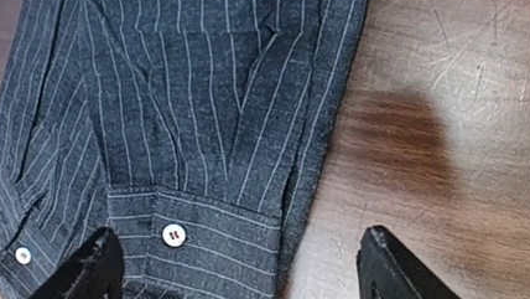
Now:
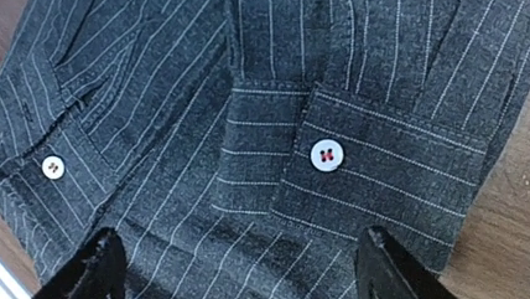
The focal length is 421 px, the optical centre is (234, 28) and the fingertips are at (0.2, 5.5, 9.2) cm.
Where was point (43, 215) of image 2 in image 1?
[21, 290]
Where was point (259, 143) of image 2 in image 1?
[130, 230]
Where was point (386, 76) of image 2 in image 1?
[203, 177]
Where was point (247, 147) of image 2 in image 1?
[122, 233]
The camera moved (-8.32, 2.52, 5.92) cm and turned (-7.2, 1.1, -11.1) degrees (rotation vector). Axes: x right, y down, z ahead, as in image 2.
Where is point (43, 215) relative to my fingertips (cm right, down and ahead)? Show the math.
In image 1: (21, 290)
Lens distortion: too large to triangulate
Depth by eye ≈ 18.0 cm
Right of the camera ≈ -9.4 cm
Down from the camera ≈ 9.3 cm
From the fingertips = (right, down, depth) - fingertips = (-9.4, 9.3, 18.0) - (0.2, 5.5, 9.2) = (-9.6, 3.8, 8.8) cm
Between the fingers? no
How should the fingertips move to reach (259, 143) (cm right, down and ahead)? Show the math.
In image 1: (130, 230)
Lens distortion: too large to triangulate
Depth by eye ≈ 14.6 cm
Right of the camera = (x - centre x) * depth / focal length = (259 - 234) * 14.6 / 421 = 0.9 cm
Down from the camera = (y - centre y) * depth / focal length = (143 - 28) * 14.6 / 421 = 4.0 cm
From the fingertips = (right, down, depth) - fingertips = (0.9, 4.0, 14.6) - (0.2, 5.5, 9.2) = (0.7, -1.5, 5.4) cm
Between the fingers? no
